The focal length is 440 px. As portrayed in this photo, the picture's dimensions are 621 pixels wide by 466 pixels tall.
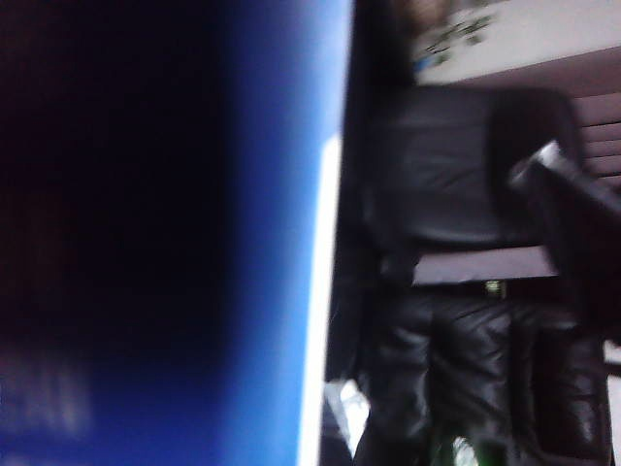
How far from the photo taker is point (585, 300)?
0.20 meters

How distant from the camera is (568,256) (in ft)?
0.64

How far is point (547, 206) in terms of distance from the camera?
189 millimetres
